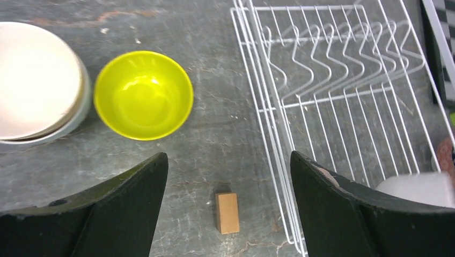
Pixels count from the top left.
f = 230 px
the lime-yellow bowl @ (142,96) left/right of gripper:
Left.
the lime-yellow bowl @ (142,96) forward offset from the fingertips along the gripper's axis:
6.2 in.
